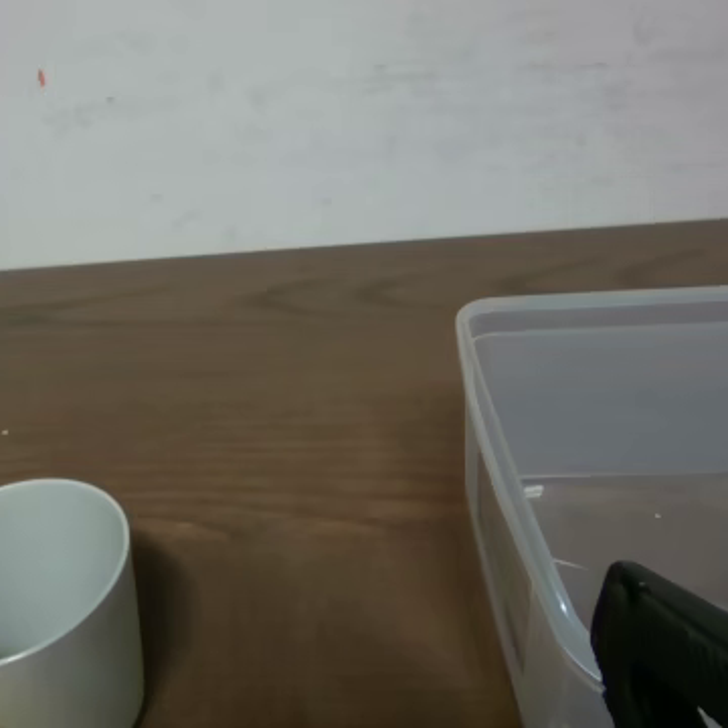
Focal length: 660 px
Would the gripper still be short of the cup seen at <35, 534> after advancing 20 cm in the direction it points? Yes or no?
no
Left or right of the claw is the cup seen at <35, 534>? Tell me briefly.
left
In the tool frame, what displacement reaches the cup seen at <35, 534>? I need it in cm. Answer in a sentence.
It's 8.9 cm to the left, 9.4 cm down and 12.3 cm forward in the gripper's frame.
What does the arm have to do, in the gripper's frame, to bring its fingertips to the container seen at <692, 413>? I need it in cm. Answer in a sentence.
You'd move 19.8 cm to the right, 8.2 cm down and 19.4 cm forward.
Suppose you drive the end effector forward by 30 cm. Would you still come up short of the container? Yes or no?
no
